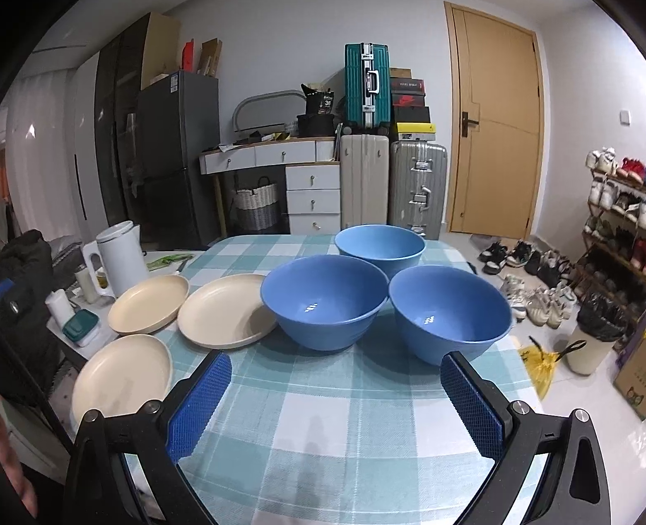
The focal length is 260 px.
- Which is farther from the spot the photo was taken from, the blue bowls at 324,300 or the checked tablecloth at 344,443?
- the blue bowls
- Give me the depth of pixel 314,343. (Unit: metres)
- 0.295 metres
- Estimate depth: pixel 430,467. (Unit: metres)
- 0.171 metres
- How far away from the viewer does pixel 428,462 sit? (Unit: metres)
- 0.176 metres
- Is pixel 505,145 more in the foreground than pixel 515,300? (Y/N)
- N
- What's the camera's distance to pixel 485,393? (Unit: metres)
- 0.065 metres
